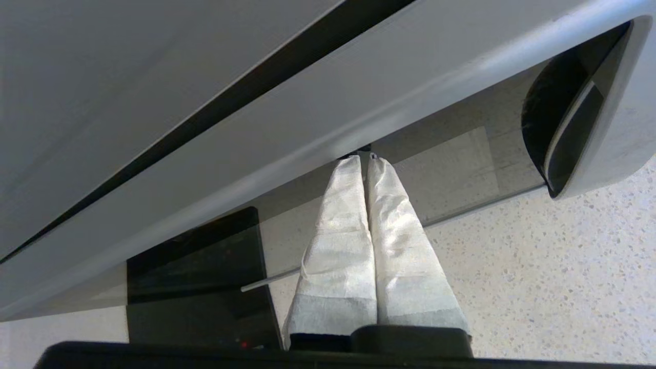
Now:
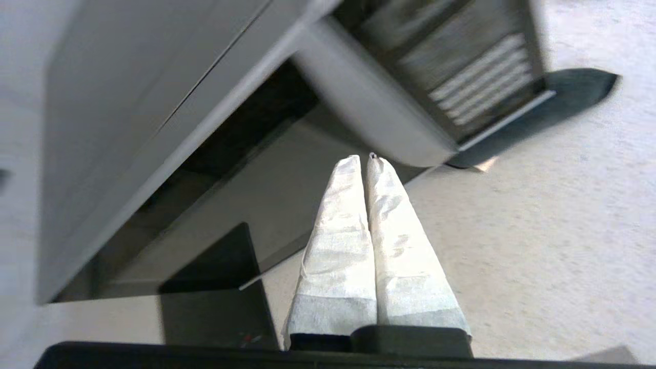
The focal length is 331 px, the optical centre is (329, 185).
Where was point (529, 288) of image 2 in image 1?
[636, 327]
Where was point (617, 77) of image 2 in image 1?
out of view
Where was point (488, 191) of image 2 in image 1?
[586, 206]
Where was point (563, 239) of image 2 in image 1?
out of view
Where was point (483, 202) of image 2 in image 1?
[577, 218]
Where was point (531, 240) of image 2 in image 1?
[641, 270]
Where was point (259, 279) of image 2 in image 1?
[267, 278]
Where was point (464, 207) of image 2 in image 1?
[552, 221]
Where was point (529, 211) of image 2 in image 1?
[641, 235]
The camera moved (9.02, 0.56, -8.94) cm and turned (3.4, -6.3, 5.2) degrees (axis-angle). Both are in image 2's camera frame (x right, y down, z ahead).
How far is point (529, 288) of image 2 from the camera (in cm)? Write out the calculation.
In image 1: (636, 327)
Lens distortion: small
Corrected for the turn = (636, 327) rotated by (-3.4, 6.3, -5.2) degrees = (737, 336)
Parallax in x = 737 - 529 = 208 px
Pixels from centre = 737 - 329 = 408 px
Depth = (focal length * move right - pixels from centre * move ahead) / parallax = (331 * 9.02 - 408 * (-8.94)) / 208 = (2985.62 - (-3647.52)) / 208 = 6633.14 / 208 = 31.9 cm
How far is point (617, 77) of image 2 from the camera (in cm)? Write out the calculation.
In image 1: out of view, so can't triangulate
Depth by eye: about 30.0 cm
